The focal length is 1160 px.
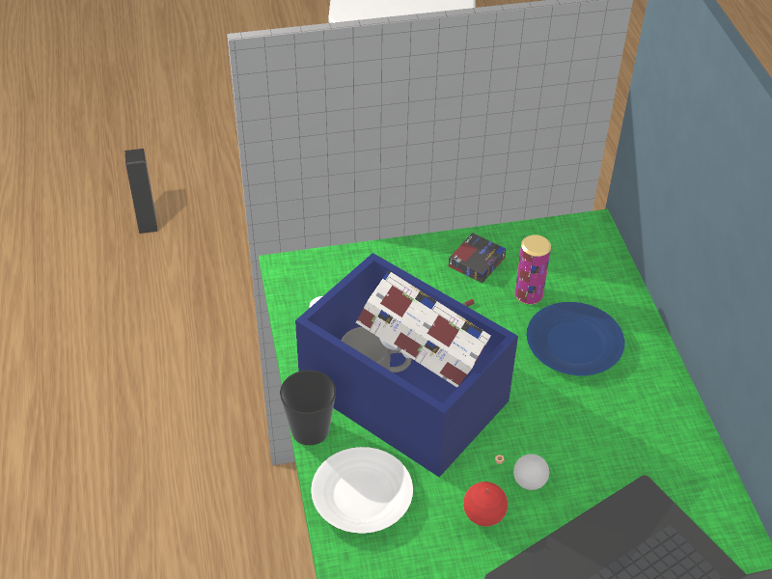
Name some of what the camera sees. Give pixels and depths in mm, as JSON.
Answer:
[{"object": "can", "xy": [533, 269], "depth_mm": 2076}, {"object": "box", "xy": [477, 258], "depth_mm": 2191}]

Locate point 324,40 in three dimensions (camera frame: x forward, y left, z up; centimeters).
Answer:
(203.3, 10.7, 43.6)

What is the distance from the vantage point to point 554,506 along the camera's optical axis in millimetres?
1848

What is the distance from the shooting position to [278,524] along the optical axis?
279.8 centimetres

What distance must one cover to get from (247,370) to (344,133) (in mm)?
1102

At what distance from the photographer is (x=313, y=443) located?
1.919m

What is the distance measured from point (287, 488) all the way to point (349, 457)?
1.018 meters

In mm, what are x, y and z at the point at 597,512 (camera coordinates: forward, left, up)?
(1827, -333, -351)

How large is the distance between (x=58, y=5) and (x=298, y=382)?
2.888m

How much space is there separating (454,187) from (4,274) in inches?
63.12

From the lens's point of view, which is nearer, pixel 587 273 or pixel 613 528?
pixel 613 528

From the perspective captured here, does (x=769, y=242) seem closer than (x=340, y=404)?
Yes

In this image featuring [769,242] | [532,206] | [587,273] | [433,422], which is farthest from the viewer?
[532,206]

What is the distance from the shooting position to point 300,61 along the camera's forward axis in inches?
80.91

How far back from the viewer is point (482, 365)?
1825mm

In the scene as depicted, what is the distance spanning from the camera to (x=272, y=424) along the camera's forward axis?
2793 mm

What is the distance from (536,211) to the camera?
245.0 cm

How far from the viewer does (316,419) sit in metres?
1.857
